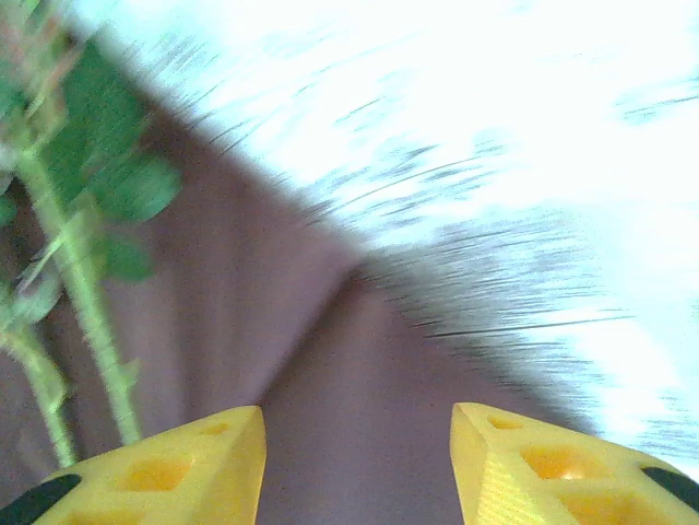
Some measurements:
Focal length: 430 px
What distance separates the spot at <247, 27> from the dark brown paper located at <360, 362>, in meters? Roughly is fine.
Just about 0.15 meters.
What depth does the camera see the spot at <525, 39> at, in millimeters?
I'd say 154 millimeters.
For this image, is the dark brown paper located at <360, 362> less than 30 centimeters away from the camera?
yes
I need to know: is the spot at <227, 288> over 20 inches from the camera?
no
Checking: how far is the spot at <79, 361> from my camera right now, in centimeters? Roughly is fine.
The camera is 24 centimeters from the spot at <79, 361>.
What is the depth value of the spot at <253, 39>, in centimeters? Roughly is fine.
It's roughly 18 centimeters from the lens.
